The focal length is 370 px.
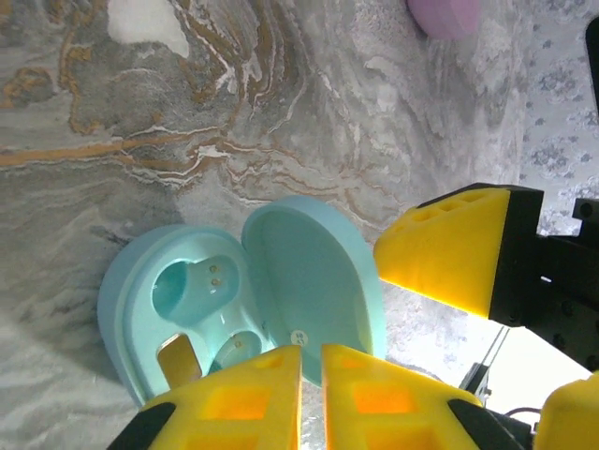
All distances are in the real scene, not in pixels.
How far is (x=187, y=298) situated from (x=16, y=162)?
1.79 inches

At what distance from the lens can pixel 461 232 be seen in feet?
0.484

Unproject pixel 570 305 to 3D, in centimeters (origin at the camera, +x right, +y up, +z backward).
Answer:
(10.4, -3.1, -14.2)

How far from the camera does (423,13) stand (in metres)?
0.198

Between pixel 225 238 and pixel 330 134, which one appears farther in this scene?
pixel 330 134

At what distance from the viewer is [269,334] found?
113 millimetres

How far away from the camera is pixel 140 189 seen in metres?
0.094

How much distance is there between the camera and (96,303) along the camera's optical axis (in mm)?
88

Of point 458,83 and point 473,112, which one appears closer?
point 458,83

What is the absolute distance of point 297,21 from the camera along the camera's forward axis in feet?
0.435

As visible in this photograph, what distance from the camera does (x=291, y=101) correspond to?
135 mm

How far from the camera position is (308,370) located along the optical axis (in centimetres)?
11.5

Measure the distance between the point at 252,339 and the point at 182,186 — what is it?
4.8cm

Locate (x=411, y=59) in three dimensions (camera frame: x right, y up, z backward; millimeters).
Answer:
(62, 96, -212)

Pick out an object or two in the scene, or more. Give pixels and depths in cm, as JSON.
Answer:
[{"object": "light blue charging case", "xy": [178, 301], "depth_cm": 8.8}, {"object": "pink oval pod", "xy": [445, 14], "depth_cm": 19.3}]

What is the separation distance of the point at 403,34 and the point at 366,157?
7.8cm

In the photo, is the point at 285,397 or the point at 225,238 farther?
the point at 225,238
